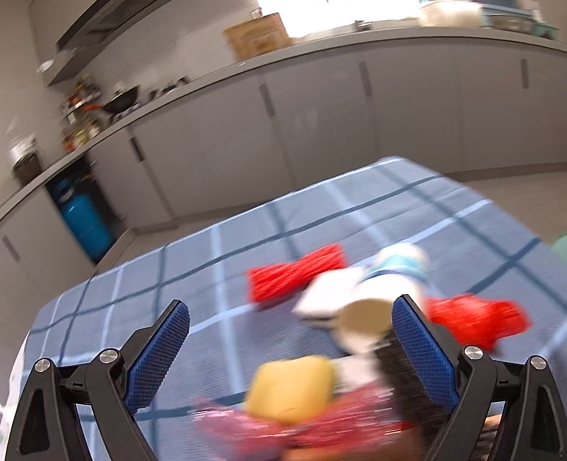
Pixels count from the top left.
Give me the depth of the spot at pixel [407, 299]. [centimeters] 10.3
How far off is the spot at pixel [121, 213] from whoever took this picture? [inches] 65.6
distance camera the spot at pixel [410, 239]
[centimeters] 30.4
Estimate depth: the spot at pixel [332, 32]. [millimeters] 1248
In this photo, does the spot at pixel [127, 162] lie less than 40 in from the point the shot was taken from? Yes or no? no
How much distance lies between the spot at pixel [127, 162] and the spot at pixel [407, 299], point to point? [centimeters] 169.2
